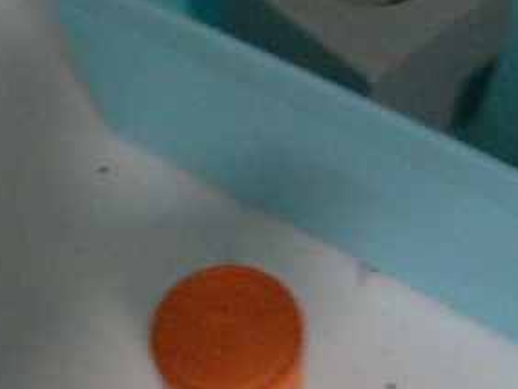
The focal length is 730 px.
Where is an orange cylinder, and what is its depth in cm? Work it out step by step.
Position in the image: (227, 327)
Edge pixels: (159, 370), (301, 370)
Size in the image = 301 - 159 = 142 px
Real size: about 4.0 cm
Distance from the camera = focal length * real size / size in the image = 730 * 4.0 / 142 = 20.6 cm
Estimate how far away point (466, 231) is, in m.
0.246
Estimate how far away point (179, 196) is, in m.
0.330
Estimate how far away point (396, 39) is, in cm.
26.5
